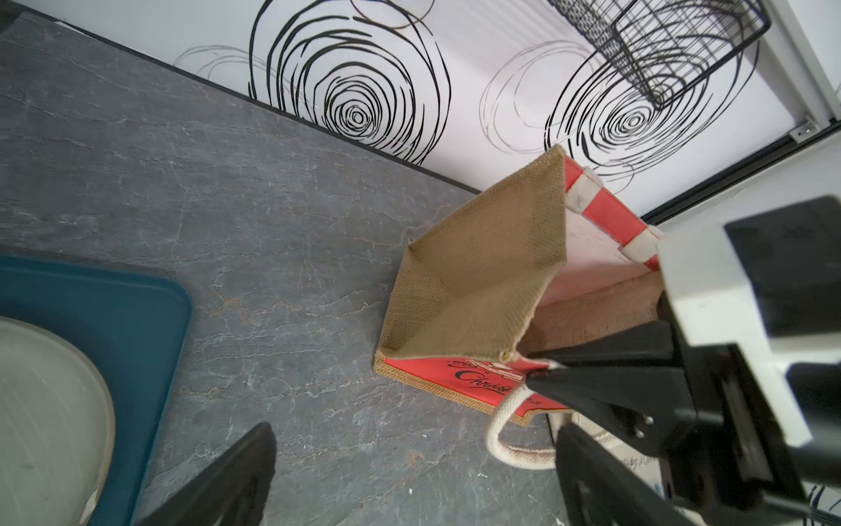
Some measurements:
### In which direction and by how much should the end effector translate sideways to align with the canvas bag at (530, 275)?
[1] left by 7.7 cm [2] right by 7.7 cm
2

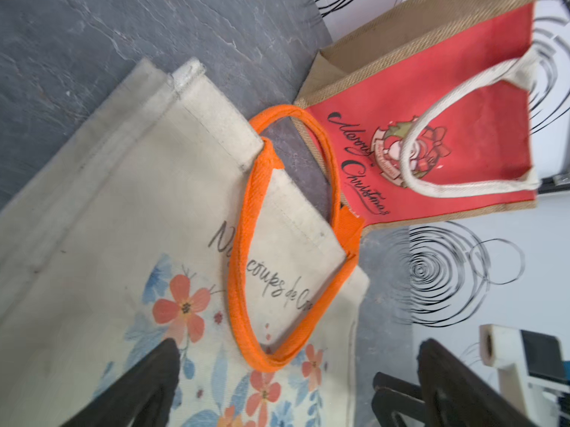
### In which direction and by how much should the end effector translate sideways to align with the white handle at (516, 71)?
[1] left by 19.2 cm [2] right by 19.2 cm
2

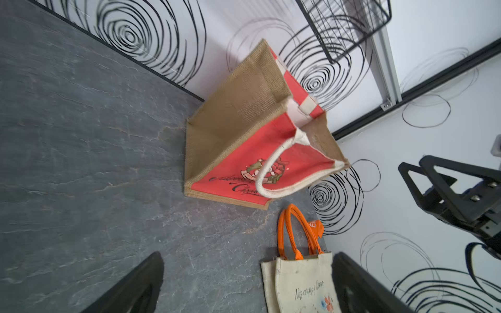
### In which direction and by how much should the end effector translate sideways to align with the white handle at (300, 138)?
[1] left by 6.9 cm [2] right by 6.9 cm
2

